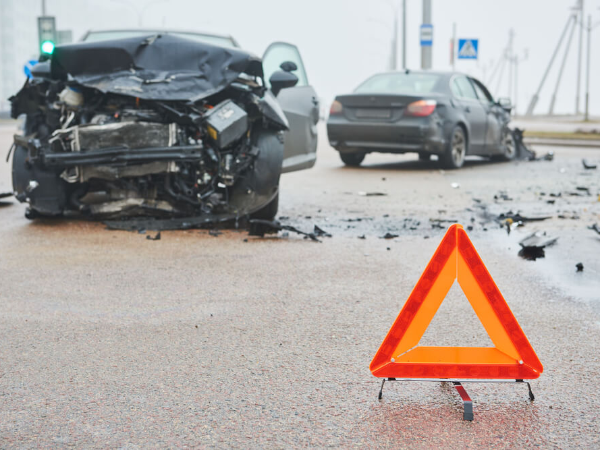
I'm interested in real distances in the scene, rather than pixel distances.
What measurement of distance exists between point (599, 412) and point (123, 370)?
1.99 metres

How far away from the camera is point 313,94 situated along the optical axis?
9328mm

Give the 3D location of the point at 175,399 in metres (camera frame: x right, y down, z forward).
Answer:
(-0.50, 0.70, 3.21)

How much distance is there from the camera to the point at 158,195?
7284 mm

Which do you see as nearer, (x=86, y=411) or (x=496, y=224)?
(x=86, y=411)

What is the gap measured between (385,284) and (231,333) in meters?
1.47

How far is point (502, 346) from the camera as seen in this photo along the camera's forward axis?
3264 mm

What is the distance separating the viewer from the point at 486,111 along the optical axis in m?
15.0

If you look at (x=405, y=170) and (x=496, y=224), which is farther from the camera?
(x=405, y=170)

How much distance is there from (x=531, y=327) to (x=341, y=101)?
10085mm

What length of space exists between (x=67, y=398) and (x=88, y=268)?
258cm

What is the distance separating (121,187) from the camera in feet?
23.9

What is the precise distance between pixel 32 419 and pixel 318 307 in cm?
199

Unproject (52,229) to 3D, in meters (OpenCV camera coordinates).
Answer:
(-2.29, 0.04, 7.42)

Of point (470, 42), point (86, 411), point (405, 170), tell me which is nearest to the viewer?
point (86, 411)

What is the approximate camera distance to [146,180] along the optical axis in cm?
718

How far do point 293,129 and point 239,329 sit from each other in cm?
471

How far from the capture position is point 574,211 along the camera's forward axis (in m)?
8.69

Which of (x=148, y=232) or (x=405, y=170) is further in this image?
(x=405, y=170)

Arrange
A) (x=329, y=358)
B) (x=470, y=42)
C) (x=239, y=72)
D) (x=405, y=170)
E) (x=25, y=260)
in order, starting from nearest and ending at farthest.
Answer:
(x=329, y=358) → (x=25, y=260) → (x=239, y=72) → (x=405, y=170) → (x=470, y=42)

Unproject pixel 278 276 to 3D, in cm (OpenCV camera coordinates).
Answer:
(-15, 35, 545)

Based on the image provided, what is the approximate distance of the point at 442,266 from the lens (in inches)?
129

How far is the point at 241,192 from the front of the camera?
24.0 feet
